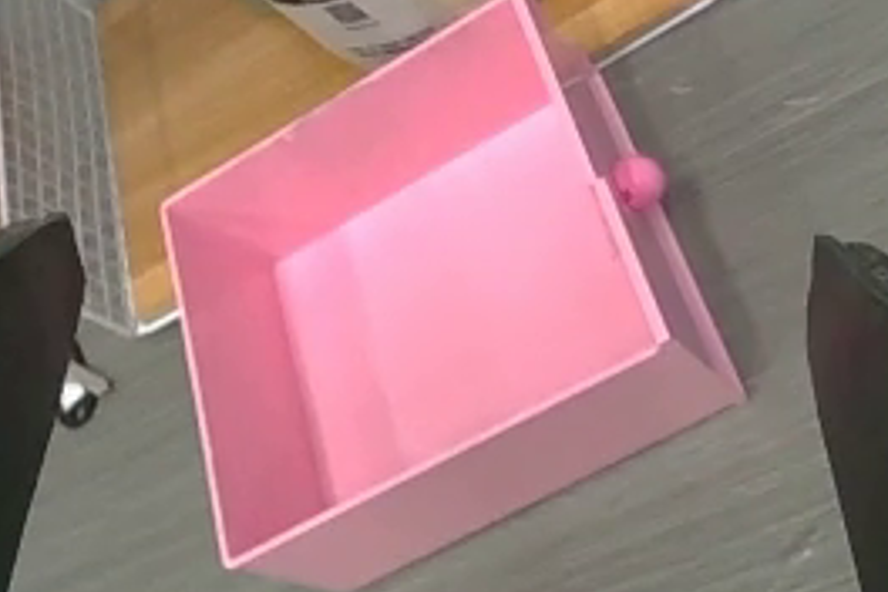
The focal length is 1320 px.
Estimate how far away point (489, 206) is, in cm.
52.0
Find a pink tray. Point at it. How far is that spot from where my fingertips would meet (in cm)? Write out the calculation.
Where the fingertips would meet: pixel (434, 262), depth: about 14.9 cm
Pink tray: pixel (435, 324), depth: about 50.9 cm
Forward = object depth - fingertip depth = 50.9 - 14.9 = 36.0 cm
Right of the fingertips: about -0.6 cm
Down from the fingertips: about 6.7 cm
Straight-line distance = sqrt(forward^2 + right^2 + down^2) = sqrt(36.0^2 + (-0.6)^2 + 6.7^2) = 36.6 cm
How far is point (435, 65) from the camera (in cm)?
48.8
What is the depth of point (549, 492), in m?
0.458
